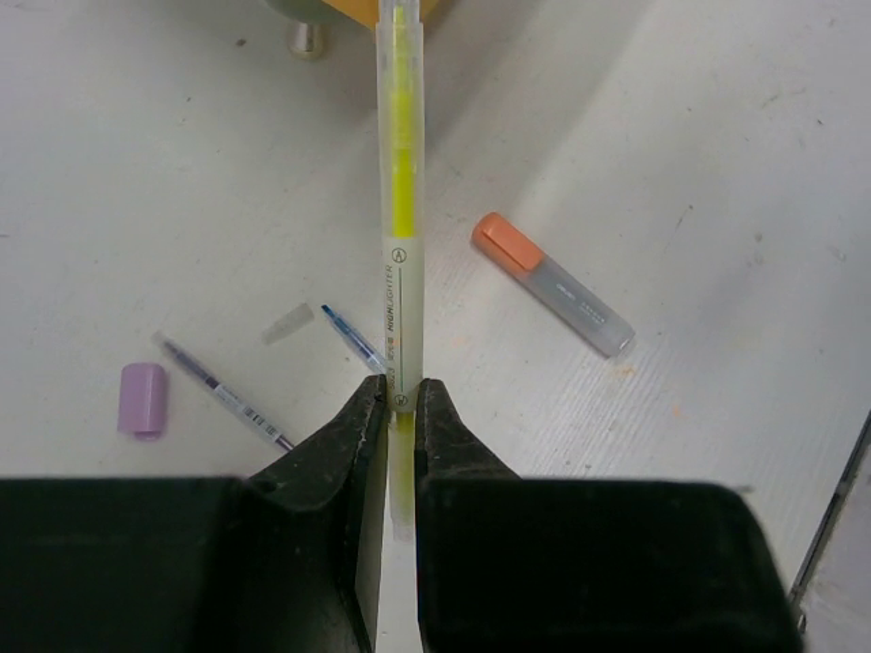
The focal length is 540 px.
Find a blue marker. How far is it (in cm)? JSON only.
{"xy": [351, 336], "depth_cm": 32.9}
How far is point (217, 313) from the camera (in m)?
0.33
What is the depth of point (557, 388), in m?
0.33
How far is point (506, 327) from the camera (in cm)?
33.5
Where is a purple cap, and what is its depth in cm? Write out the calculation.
Location: (143, 380)
Edges: (140, 436), (145, 363)
Apparent size = sqrt((145 - 140)^2 + (436 - 363)^2) = 73 px
Actual size: about 4.2 cm
Distance from the camera = focal length * actual size / apparent size = 540 * 4.2 / 73 = 31.1 cm
